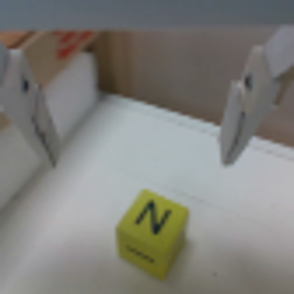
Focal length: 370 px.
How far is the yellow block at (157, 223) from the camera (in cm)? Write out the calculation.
Actual span ≈ 4.2 cm
Endpoints: (136, 261), (170, 200)
Span in pixels = sqrt((170 - 136)^2 + (261 - 200)^2) = 70 px
Depth = focal length * actual span / span in pixels = 370 * 4.2 / 70 = 22.2 cm
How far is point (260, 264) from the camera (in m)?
0.24
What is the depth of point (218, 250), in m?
0.25
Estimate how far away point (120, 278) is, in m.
0.23
